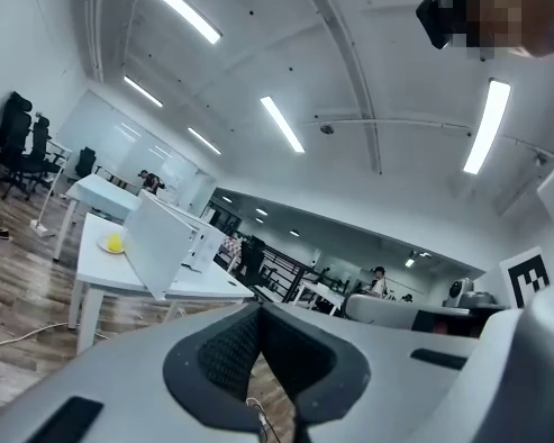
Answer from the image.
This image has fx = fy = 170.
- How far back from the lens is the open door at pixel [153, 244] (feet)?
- The open door at pixel [153, 244] sits about 1.5 ft away.
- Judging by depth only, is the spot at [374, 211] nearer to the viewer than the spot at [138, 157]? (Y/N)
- Y
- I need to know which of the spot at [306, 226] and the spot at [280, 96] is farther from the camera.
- The more distant is the spot at [306, 226].
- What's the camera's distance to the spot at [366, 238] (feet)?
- Close to 17.4 ft.
